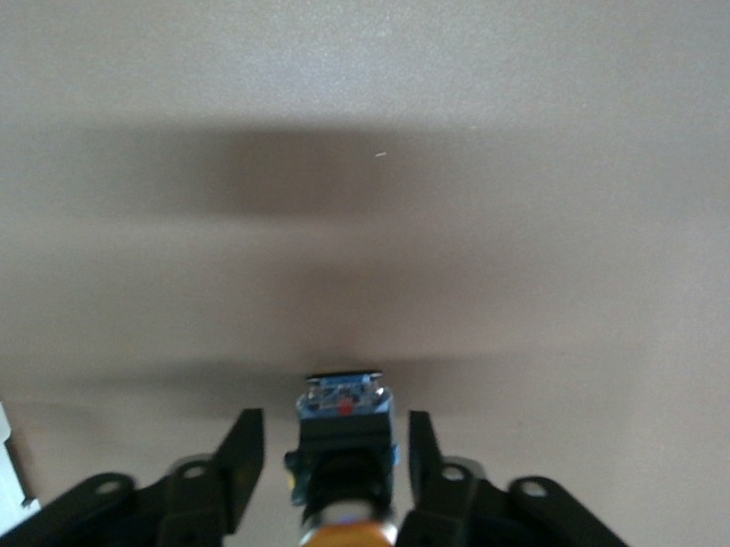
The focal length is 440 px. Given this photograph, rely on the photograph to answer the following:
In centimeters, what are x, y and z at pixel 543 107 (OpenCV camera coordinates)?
(6.1, -5.8, 15.3)

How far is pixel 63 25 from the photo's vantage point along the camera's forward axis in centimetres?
13.7

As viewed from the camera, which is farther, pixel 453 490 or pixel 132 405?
pixel 132 405

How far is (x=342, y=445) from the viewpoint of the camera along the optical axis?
0.467 ft

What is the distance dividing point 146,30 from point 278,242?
0.079 meters

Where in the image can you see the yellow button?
(292, 481)

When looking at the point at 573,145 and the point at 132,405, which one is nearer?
the point at 573,145

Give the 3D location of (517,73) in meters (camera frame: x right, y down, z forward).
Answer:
(0.051, -0.069, 0.149)

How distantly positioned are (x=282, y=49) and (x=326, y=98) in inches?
0.81

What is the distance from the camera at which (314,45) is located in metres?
0.143

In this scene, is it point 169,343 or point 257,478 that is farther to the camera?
point 169,343

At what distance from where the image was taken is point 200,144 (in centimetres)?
15.1

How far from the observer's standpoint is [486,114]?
0.153 m

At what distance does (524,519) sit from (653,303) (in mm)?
122

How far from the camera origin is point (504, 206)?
163 mm

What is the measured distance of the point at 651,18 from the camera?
146 mm

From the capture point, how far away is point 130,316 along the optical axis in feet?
0.555

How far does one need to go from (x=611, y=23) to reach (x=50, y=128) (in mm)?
191
